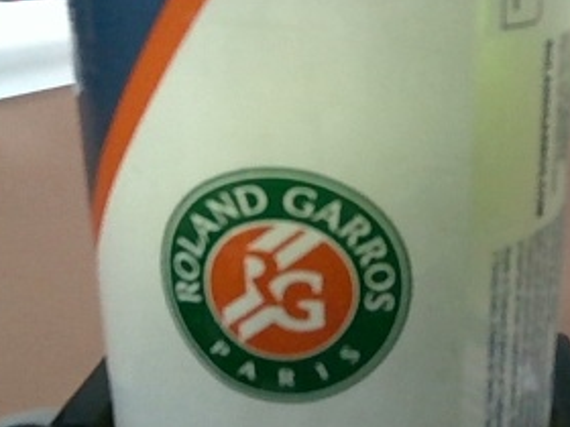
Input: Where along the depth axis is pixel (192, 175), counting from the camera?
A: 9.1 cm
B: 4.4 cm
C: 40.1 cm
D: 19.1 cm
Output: A
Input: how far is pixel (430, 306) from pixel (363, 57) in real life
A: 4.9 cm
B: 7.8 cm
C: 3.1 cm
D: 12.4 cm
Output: C
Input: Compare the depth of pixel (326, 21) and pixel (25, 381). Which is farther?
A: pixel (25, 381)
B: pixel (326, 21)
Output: A
